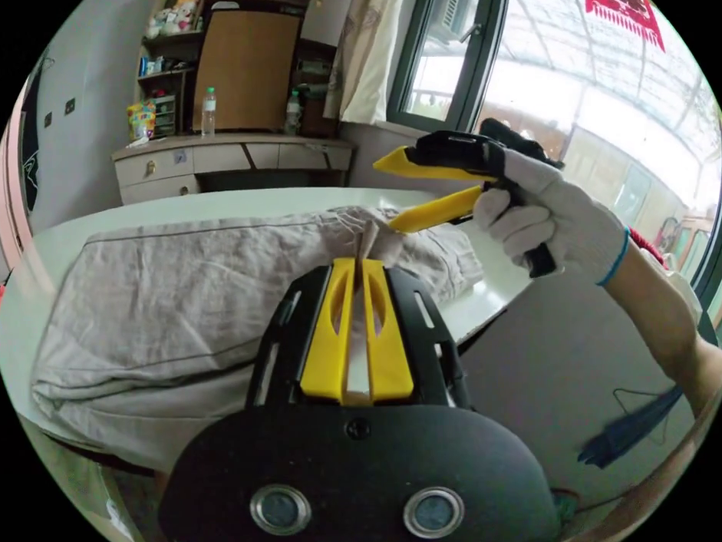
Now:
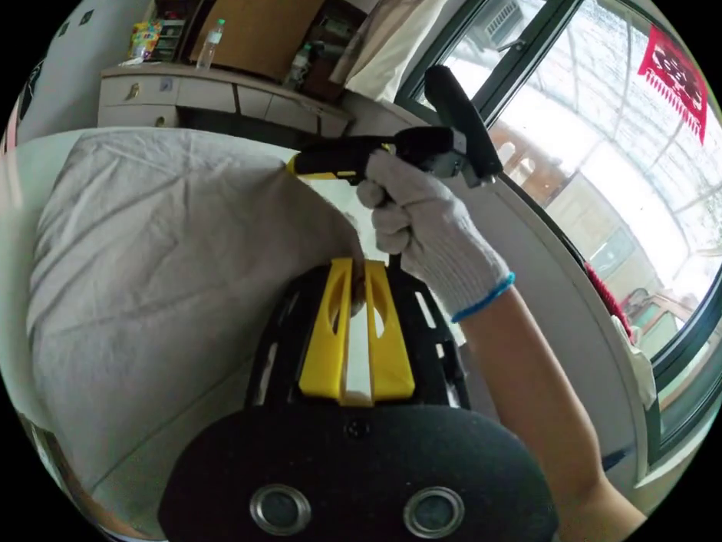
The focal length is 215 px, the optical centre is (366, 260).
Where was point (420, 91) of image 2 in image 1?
[406, 102]
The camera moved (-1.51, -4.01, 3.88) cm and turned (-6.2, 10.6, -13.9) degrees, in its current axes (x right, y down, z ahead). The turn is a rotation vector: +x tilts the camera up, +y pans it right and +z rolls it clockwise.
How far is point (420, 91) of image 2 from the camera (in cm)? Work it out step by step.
Match in image 1: (406, 102)
Lens distortion: too large to triangulate
Estimated depth ≈ 112.7 cm
